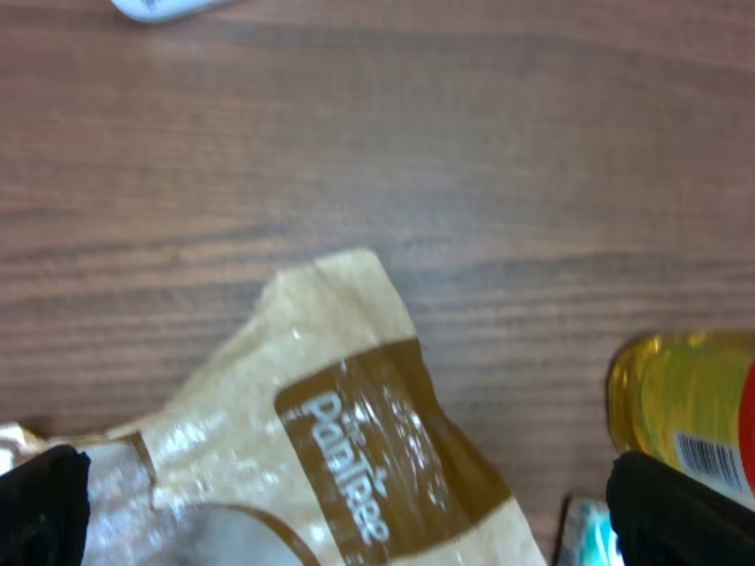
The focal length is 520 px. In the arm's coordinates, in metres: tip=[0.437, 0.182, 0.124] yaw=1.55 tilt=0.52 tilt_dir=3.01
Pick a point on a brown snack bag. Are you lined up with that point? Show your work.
Brown snack bag: pixel (304, 438)
Going straight down, the gripper lands at: (345, 407)
Error right in the picture ≈ -0.014 m
Error up in the picture ≈ -0.011 m
Picture right, in the arm's axes = (cos(yaw), sin(yaw)) = (cos(1.55), sin(1.55)) = (0.021, 1.000)
Picture up, in the arm's axes = (-sin(yaw), cos(yaw)) = (-1.000, 0.021)
Move = error right × picture right + error up × picture up = -0.014 × (0.021, 1.000) + (-0.011) × (-1.000, 0.021) = (0.011, -0.014) m
New position = tip + move = (0.437, 0.182) + (0.011, -0.014) = (0.448, 0.168) m
Length of the move = √(0.011² + (-0.014)²) = 0.018 m
Lined up (within 0.02 m)? 0.018 < 0.02, so yes
